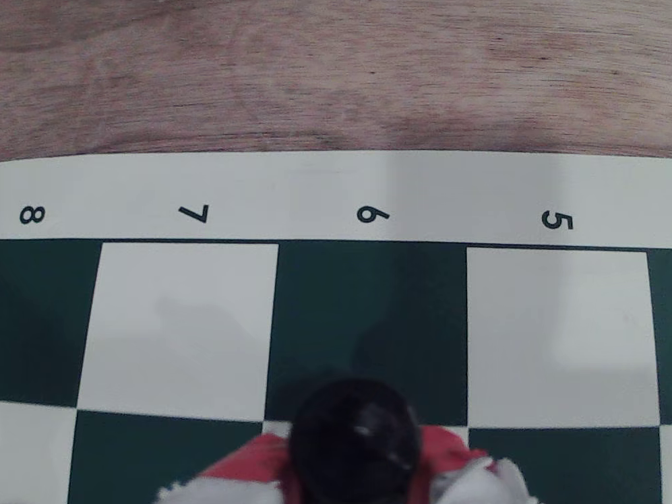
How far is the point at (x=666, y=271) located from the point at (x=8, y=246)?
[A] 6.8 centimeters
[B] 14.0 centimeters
[B] 14.0 centimeters
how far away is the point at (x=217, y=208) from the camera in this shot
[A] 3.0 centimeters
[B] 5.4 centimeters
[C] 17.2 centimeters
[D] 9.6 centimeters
[C] 17.2 centimeters
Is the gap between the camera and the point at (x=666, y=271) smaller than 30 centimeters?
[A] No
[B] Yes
[B] Yes
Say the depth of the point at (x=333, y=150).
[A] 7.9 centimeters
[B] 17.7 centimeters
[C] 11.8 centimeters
[B] 17.7 centimeters
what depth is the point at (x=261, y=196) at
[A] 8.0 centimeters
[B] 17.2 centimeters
[B] 17.2 centimeters
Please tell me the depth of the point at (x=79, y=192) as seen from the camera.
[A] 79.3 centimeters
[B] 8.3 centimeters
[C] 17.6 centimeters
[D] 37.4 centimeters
[C] 17.6 centimeters
